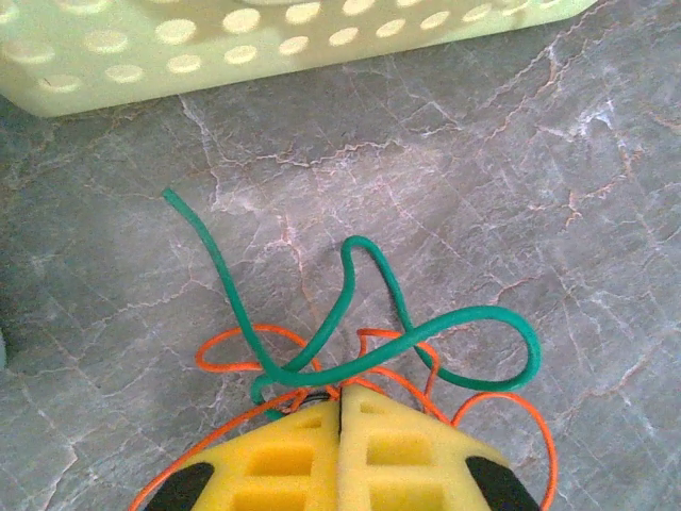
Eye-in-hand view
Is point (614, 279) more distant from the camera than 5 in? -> Yep
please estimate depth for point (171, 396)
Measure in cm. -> 12.5 cm
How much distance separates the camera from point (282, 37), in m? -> 0.107 m
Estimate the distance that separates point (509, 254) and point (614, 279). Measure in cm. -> 4.7 cm
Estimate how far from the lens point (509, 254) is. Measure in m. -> 0.152 m
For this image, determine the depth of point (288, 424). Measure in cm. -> 7.6 cm
